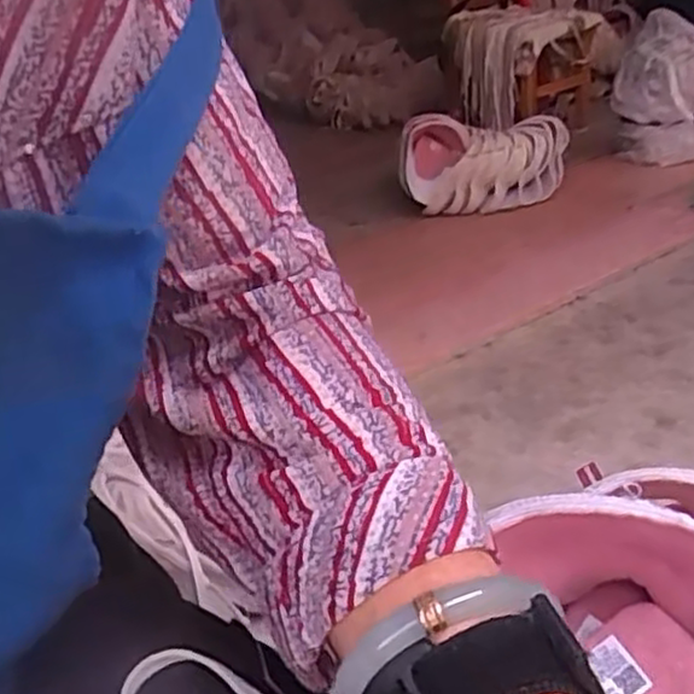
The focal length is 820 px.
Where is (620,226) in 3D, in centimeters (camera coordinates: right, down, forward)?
(58.2, -25.6, 172.7)

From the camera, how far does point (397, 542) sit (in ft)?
0.734

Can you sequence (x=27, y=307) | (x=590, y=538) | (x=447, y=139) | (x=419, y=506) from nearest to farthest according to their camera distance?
(x=27, y=307) → (x=419, y=506) → (x=590, y=538) → (x=447, y=139)

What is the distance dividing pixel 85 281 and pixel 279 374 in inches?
3.10

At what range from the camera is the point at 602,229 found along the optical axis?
68.36 inches

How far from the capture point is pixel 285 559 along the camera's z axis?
9.72 inches

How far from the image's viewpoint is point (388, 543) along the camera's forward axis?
0.737 feet

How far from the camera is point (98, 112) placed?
0.733ft

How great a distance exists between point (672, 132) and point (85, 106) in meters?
2.086

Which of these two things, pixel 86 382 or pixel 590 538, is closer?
pixel 86 382

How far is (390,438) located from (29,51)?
0.148 meters

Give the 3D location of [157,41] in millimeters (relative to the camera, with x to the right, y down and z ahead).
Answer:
(-55, -89, 236)

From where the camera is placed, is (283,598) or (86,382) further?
(283,598)

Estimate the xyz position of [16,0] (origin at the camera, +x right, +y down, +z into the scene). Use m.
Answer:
(-0.086, -0.090, 0.211)

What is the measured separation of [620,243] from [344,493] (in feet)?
4.952

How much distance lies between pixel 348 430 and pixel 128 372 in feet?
0.220

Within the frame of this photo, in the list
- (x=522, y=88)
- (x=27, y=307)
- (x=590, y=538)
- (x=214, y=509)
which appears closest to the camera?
(x=27, y=307)

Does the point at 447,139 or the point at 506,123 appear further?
the point at 506,123

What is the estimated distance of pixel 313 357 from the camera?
0.265 metres

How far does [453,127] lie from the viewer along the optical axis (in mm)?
1930

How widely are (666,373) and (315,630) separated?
1.071m

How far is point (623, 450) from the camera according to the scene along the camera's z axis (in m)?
1.062

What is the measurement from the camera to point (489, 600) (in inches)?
8.67
